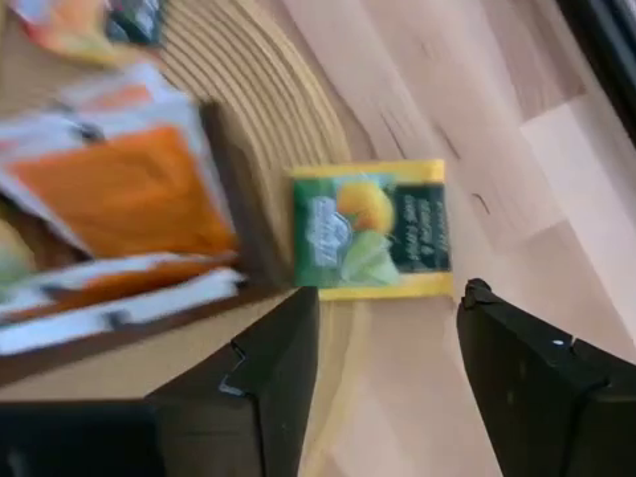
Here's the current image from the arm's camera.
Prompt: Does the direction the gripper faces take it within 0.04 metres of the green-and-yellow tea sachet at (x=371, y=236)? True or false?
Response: true

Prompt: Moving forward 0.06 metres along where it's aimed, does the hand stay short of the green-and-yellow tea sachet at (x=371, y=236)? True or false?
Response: true

